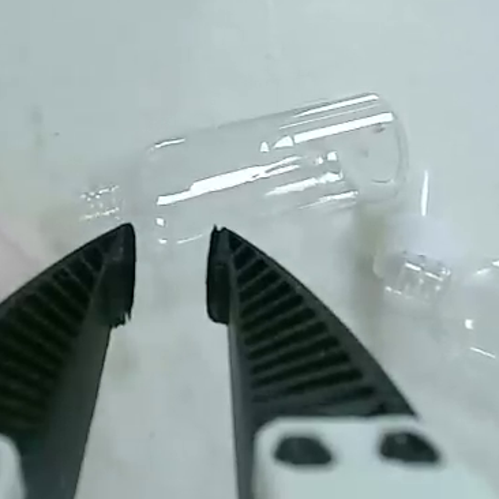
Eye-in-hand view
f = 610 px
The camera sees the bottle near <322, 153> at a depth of 248mm.
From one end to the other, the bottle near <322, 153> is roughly 135mm.
